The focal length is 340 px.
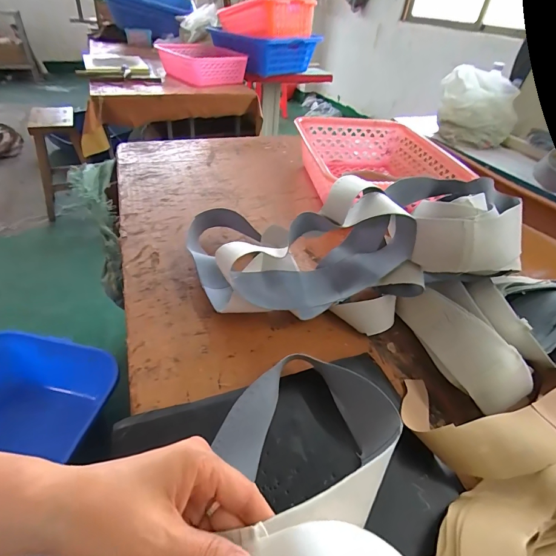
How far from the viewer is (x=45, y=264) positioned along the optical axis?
1526 mm

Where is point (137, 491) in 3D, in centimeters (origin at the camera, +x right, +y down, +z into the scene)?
(-8.0, 12.2, 19.7)

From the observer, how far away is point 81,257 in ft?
5.034

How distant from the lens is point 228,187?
81.6 centimetres

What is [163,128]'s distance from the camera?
1557mm

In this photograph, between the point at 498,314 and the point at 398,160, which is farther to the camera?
the point at 398,160

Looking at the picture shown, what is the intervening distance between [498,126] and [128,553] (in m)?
1.147

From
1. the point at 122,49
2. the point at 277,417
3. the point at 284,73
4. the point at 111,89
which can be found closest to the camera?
the point at 277,417

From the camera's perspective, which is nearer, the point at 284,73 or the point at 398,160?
the point at 398,160

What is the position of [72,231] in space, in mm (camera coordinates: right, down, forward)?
(-1008, -230, 1691)

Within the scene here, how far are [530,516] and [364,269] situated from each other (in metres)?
0.304

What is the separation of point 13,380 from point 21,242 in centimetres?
81.7

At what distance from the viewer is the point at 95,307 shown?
1375 millimetres

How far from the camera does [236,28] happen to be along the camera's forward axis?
148.3 cm

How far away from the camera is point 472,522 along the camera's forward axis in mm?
287

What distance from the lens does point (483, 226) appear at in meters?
0.402

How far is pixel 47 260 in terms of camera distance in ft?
5.067

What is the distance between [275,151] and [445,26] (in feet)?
6.137

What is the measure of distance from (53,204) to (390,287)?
1.982 m

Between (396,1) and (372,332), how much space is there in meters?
2.644

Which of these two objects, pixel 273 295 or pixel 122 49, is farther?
pixel 122 49

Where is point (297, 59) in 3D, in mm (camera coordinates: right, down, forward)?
(85, -976, 1542)

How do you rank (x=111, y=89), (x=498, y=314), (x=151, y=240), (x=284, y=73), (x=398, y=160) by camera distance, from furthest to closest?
(x=284, y=73)
(x=111, y=89)
(x=398, y=160)
(x=151, y=240)
(x=498, y=314)
